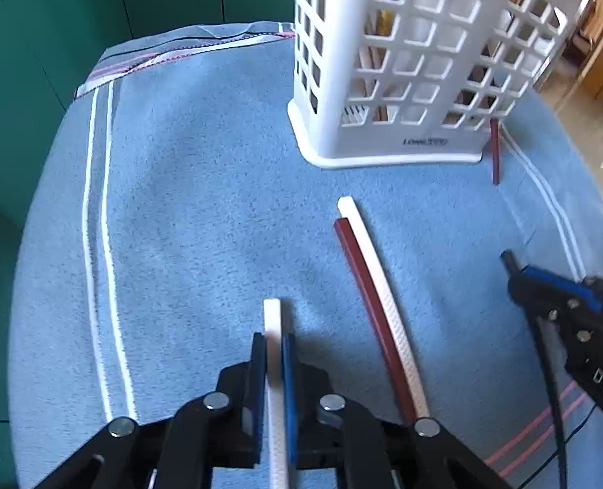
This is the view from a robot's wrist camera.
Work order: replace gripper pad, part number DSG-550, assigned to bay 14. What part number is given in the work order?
The part number is DSG-550.
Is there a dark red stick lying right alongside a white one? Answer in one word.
Yes
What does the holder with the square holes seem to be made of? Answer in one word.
Plastic
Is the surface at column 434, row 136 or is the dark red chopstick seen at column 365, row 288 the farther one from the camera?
surface at column 434, row 136
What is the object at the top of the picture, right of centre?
It is a white basket with a lattice of square holes.
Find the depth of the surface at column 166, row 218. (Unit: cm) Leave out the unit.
14.6
